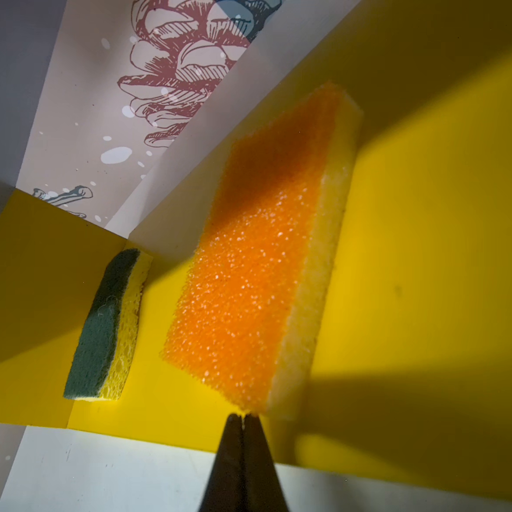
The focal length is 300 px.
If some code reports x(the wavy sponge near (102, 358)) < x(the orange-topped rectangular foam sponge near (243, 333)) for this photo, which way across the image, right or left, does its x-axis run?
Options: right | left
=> right
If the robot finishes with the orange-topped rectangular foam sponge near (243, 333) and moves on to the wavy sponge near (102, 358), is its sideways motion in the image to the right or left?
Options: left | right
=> left
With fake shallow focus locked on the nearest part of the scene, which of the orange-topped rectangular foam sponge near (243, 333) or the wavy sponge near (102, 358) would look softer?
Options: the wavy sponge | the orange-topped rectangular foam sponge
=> the wavy sponge
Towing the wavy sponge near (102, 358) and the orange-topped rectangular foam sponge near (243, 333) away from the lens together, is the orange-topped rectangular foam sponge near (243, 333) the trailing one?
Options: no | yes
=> yes
